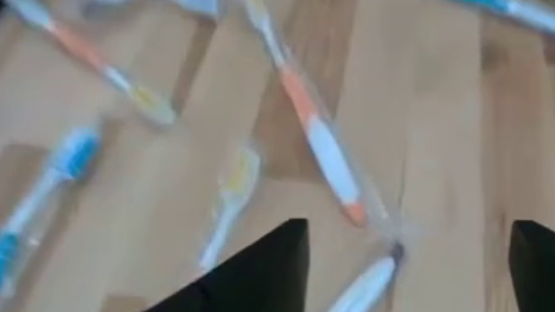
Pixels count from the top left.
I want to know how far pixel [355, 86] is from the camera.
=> ~31.8 cm.
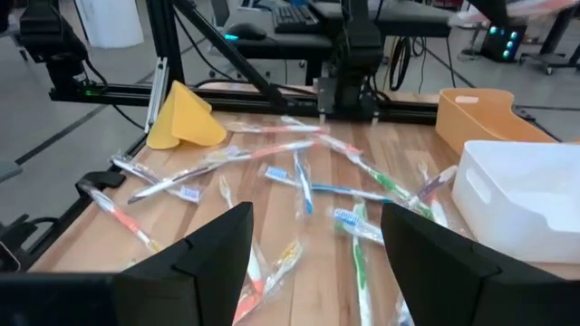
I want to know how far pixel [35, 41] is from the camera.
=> ~56.4 cm.
